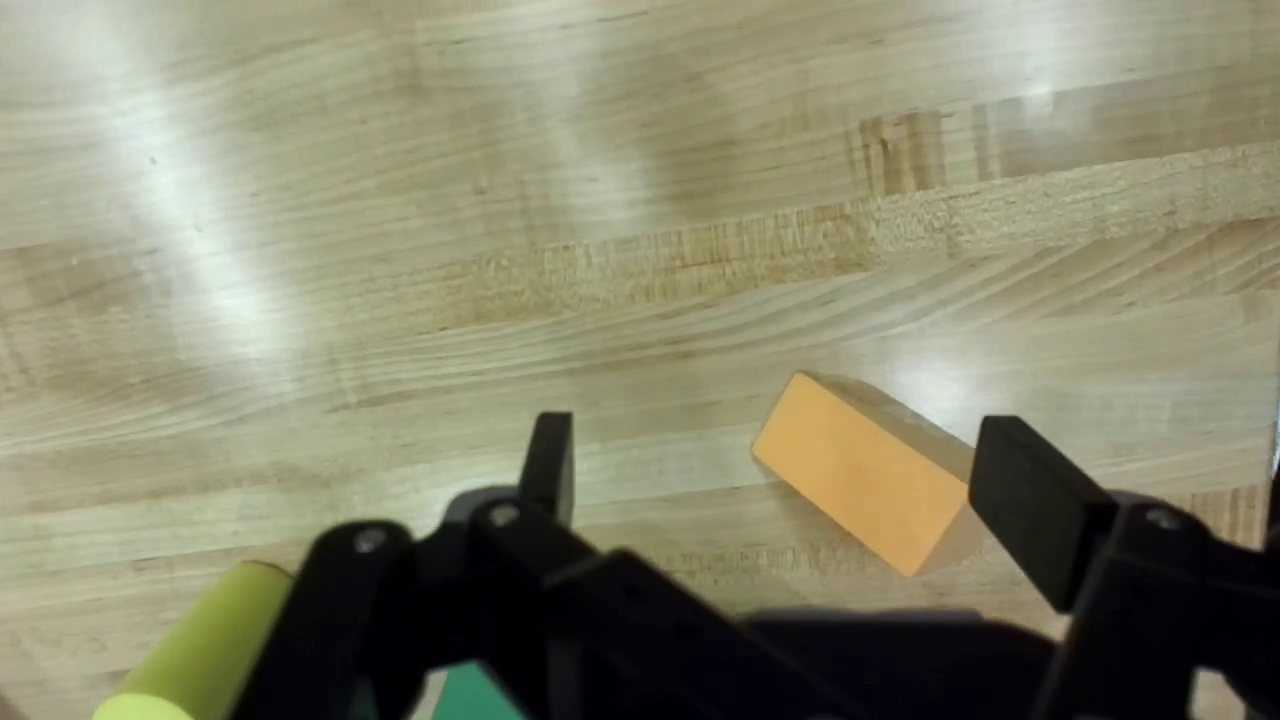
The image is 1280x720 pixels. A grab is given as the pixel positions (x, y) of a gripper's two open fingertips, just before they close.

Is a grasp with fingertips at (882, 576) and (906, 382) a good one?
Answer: Yes

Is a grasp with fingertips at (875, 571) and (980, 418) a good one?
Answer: Yes

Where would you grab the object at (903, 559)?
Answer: [[856, 552], [940, 412]]

